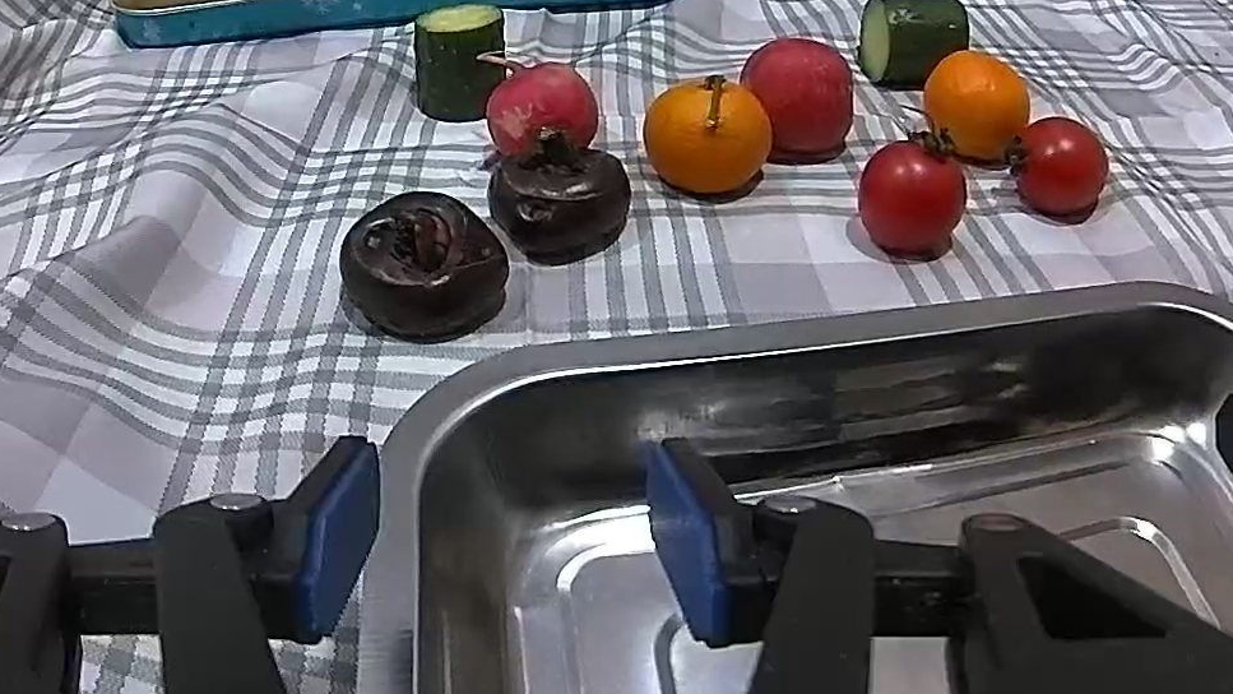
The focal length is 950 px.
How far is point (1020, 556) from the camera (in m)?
0.083
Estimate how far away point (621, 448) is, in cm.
22.4
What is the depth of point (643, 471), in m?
0.225
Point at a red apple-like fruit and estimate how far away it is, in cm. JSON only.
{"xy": [797, 96], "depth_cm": 31.2}
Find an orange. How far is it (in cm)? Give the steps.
Location: (705, 134)
Edges: (645, 151), (770, 128)
Span in pixels = sqrt((770 - 645)**2 + (151 - 128)**2) = 127 px
True span ~ 4.2 cm
Distance from the camera = focal length * true span / span in pixels = 950 * 4.2 / 127 = 31.4 cm
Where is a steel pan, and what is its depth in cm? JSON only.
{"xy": [999, 325], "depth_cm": 22.7}
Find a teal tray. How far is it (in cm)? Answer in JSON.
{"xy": [386, 4], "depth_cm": 43.9}
